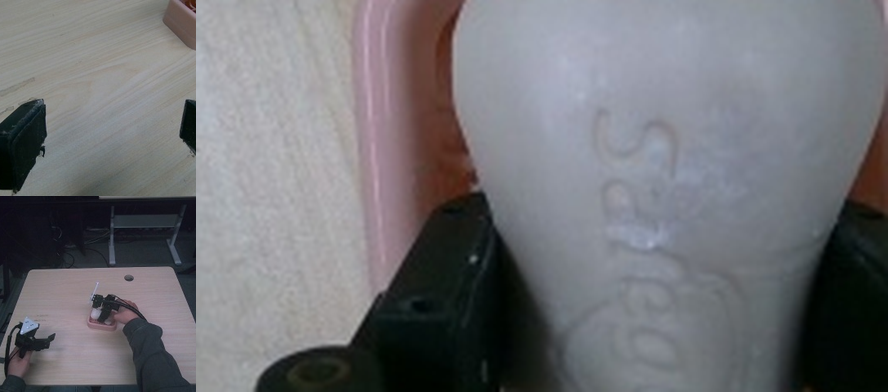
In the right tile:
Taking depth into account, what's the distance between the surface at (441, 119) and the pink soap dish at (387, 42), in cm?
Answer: 1.3 centimetres
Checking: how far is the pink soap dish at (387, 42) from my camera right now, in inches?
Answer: The pink soap dish at (387, 42) sits about 4.2 inches away.
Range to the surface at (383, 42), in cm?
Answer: About 10.6 centimetres from the camera.
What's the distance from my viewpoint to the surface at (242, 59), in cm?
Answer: Around 14.0 centimetres.
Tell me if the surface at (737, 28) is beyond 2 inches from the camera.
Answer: yes
